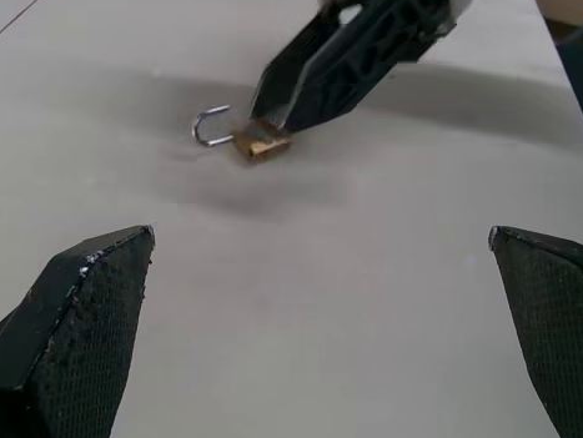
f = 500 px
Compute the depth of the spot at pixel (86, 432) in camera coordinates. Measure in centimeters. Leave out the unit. 6.8
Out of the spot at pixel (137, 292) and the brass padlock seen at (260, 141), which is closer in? spot at pixel (137, 292)
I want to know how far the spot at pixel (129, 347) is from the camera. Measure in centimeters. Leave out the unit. 8.5
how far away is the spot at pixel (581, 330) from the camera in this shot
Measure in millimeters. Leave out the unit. 74
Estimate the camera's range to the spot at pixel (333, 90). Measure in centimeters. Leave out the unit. 20.3
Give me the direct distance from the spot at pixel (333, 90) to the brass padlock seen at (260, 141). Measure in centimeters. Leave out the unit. 5.7
